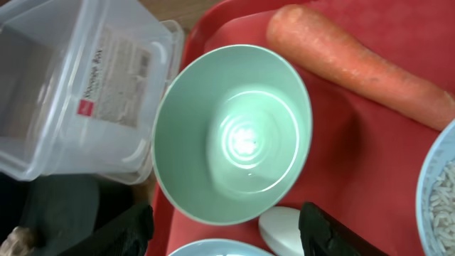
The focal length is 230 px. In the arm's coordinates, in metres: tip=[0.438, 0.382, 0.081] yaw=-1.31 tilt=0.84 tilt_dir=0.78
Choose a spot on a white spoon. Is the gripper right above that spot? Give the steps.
White spoon: at (284, 227)
Where the gripper would land: (263, 206)
Error right in the image ≈ 0.003 m
Error up in the image ≈ -0.014 m
Image right, in the arm's axes = (cos(yaw), sin(yaw)) = (cos(-1.31), sin(-1.31)) = (0.258, -0.966)
Image up, in the arm's axes = (-sin(yaw), cos(yaw)) = (0.966, 0.258)
Move = error right × image right + error up × image up = 0.003 × (0.258, -0.966) + (-0.014) × (0.966, 0.258) = (-0.013, -0.007) m
Target = tip + move = (0.438, 0.382) + (-0.013, -0.007) = (0.425, 0.375) m
Length of the move = √((-0.013)² + (-0.007)²) = 0.015 m
Lined up (within 0.02 m)? 0.015 < 0.02, so yes
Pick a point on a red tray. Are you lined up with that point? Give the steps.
Red tray: at (341, 163)
Where the gripper would land: (263, 206)
Error right in the image ≈ 0.042 m
Error up in the image ≈ 0.026 m
Image right, in the arm's axes = (cos(yaw), sin(yaw)) = (cos(-1.31), sin(-1.31)) = (0.258, -0.966)
Image up, in the arm's axes = (-sin(yaw), cos(yaw)) = (0.966, 0.258)
Move = error right × image right + error up × image up = 0.042 × (0.258, -0.966) + 0.026 × (0.966, 0.258) = (0.036, -0.034) m
Target = tip + move = (0.438, 0.382) + (0.036, -0.034) = (0.474, 0.348) m
Length of the move = √(0.036² + (-0.034)²) = 0.050 m
Lined up (within 0.02 m)? 0.050 ≥ 0.02, so no
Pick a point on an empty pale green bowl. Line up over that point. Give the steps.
Empty pale green bowl: at (234, 135)
Where the gripper would land: (263, 206)
Error right in the image ≈ -0.036 m
Error up in the image ≈ 0.054 m
Image right, in the arm's axes = (cos(yaw), sin(yaw)) = (cos(-1.31), sin(-1.31)) = (0.258, -0.966)
Image up, in the arm's axes = (-sin(yaw), cos(yaw)) = (0.966, 0.258)
Move = error right × image right + error up × image up = -0.036 × (0.258, -0.966) + 0.054 × (0.966, 0.258) = (0.043, 0.049) m
Target = tip + move = (0.438, 0.382) + (0.043, 0.049) = (0.481, 0.431) m
Length of the move = √(0.043² + 0.049²) = 0.065 m
Lined up before moving (within 0.02 m)? 0.065 ≥ 0.02, so no
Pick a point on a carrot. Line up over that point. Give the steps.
Carrot: at (355, 65)
Where the gripper would land: (263, 206)
Error right in the image ≈ 0.058 m
Error up in the image ≈ 0.082 m
Image right, in the arm's axes = (cos(yaw), sin(yaw)) = (cos(-1.31), sin(-1.31)) = (0.258, -0.966)
Image up, in the arm's axes = (-sin(yaw), cos(yaw)) = (0.966, 0.258)
Move = error right × image right + error up × image up = 0.058 × (0.258, -0.966) + 0.082 × (0.966, 0.258) = (0.094, -0.035) m
Target = tip + move = (0.438, 0.382) + (0.094, -0.035) = (0.532, 0.347) m
Length of the move = √(0.094² + (-0.035)²) = 0.100 m
Lined up before moving (within 0.02 m)? 0.100 ≥ 0.02, so no
